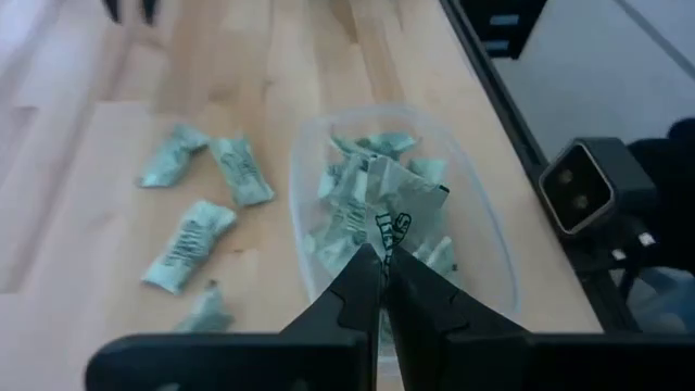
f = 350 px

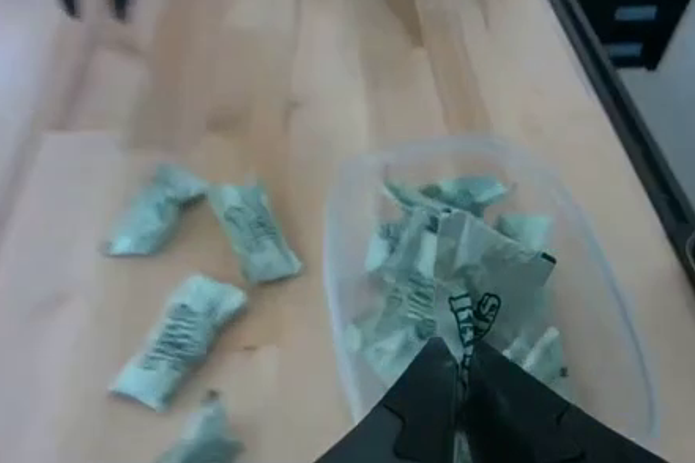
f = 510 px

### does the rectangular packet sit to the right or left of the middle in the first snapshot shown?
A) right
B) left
B

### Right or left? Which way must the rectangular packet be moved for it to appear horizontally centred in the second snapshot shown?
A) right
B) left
A

